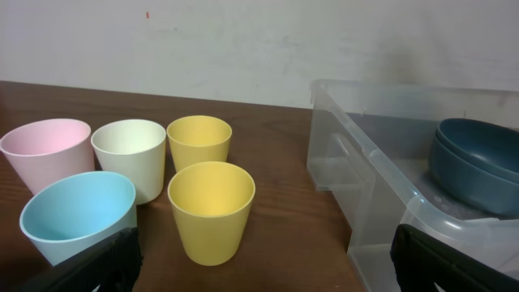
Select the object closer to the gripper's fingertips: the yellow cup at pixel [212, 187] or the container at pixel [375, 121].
the yellow cup

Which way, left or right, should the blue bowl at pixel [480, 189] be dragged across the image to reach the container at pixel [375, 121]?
left

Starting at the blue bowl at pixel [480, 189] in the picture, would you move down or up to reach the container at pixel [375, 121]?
up

